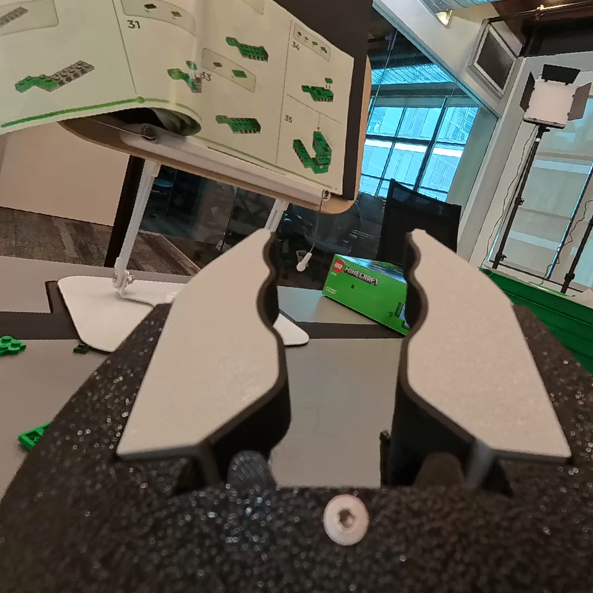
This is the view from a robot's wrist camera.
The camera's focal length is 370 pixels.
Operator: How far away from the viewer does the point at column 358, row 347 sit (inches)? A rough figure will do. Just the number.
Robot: 19
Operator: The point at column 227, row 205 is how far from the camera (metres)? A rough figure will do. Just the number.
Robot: 3.70
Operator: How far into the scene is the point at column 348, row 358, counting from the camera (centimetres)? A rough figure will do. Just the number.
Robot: 43
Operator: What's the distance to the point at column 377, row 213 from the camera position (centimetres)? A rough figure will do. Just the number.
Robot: 406
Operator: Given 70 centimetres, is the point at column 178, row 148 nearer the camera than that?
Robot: Yes.
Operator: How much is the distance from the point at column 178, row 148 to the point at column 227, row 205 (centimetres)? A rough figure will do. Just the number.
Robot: 352
